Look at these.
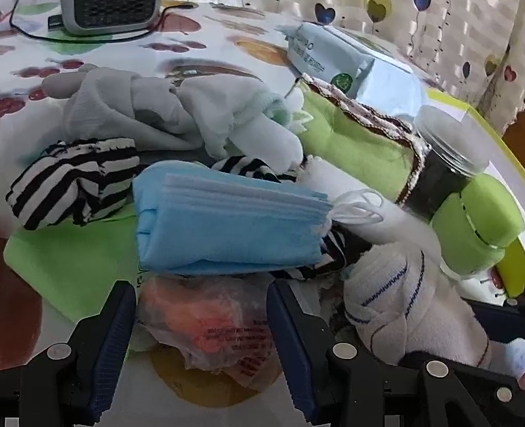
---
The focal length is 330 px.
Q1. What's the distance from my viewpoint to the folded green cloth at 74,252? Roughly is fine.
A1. Approximately 5 inches

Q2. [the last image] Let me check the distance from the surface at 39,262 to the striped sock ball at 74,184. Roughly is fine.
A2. Approximately 2 inches

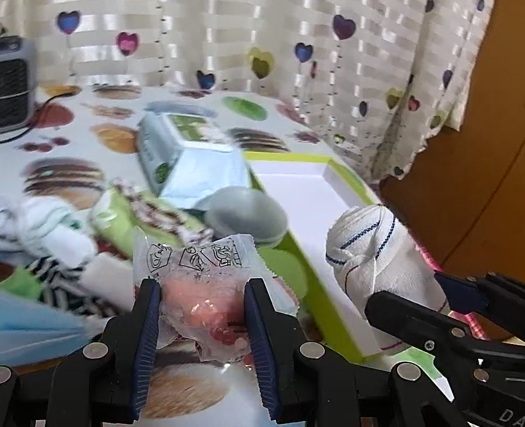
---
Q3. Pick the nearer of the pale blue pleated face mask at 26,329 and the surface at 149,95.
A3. The pale blue pleated face mask at 26,329

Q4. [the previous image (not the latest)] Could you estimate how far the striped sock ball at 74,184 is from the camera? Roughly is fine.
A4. Approximately 4 inches

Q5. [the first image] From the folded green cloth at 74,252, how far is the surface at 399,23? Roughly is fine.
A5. Approximately 29 inches

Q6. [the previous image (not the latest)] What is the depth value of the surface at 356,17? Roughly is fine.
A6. Approximately 24 inches

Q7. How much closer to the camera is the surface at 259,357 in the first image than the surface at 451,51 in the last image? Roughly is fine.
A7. 26 inches

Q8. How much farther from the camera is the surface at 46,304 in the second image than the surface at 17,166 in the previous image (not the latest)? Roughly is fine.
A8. 1 inch

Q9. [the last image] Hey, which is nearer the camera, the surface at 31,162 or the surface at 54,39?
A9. The surface at 31,162

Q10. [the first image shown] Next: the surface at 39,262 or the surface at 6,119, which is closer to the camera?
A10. The surface at 39,262

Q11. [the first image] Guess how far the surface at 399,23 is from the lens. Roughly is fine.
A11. Approximately 23 inches

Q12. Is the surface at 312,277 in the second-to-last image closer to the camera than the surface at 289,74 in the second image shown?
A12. Yes

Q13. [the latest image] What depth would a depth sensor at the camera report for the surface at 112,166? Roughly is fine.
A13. Approximately 14 inches

